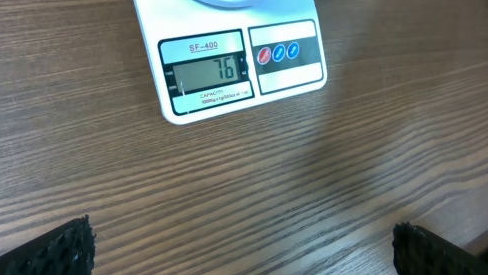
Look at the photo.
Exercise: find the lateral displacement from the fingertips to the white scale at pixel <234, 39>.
Left 0.5 inches.
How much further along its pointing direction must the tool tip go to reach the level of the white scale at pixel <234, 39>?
Approx. 7.3 inches.
